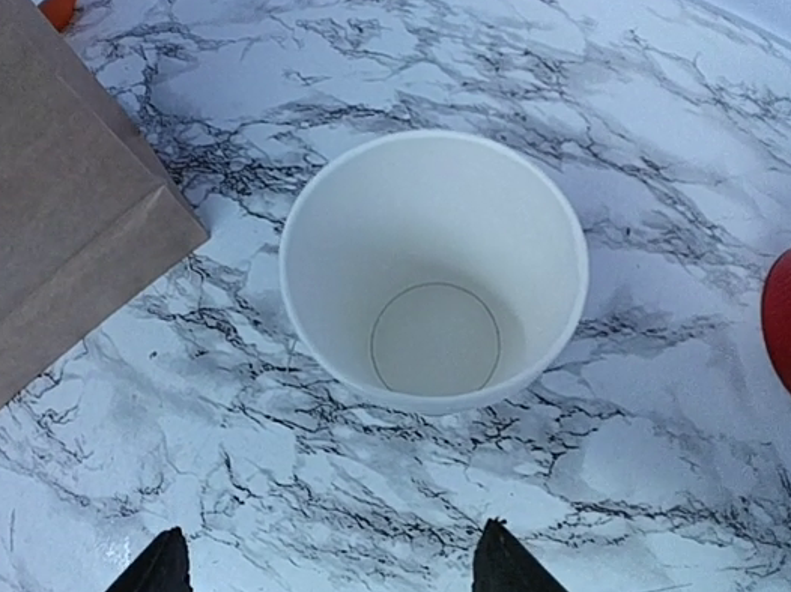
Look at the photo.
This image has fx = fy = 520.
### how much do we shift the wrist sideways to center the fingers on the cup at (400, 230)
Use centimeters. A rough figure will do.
It's 3 centimeters right.

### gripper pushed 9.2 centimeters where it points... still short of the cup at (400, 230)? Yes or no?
yes

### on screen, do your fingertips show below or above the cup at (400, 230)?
In the image, the fingertips are below the cup at (400, 230).

